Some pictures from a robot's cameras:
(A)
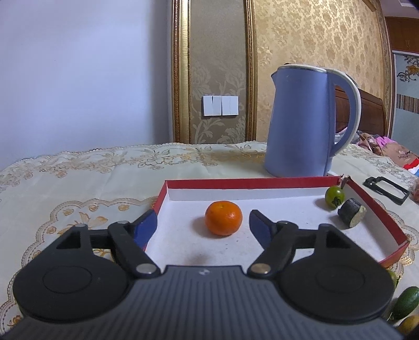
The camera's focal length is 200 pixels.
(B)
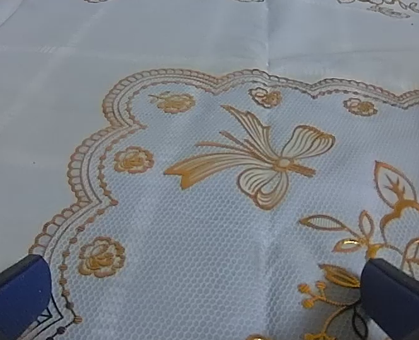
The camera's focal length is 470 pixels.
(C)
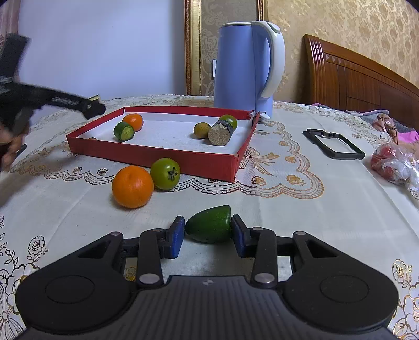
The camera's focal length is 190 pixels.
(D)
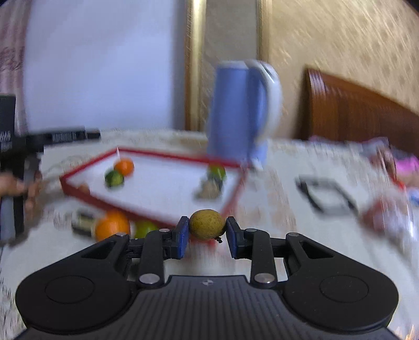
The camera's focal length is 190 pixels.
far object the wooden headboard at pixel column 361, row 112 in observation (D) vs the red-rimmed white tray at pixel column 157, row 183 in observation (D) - The wooden headboard
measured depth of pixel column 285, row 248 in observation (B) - 168 millimeters
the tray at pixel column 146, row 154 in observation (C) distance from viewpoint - 240 millimeters
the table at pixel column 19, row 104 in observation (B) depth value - 241 millimeters
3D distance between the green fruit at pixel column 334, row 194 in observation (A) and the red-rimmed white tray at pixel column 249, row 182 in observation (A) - 141 millimeters
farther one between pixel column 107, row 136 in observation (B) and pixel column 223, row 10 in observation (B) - Pixel column 223, row 10 in observation (B)
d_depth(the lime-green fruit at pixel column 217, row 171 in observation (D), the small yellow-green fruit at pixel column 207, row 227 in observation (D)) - 208 millimeters
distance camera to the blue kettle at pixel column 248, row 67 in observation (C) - 366 millimeters
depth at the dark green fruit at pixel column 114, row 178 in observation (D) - 322 millimeters
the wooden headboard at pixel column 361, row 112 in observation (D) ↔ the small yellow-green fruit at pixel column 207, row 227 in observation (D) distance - 1304 millimeters
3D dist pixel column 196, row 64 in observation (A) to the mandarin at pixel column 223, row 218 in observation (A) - 731 millimeters
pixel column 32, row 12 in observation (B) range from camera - 338 millimeters
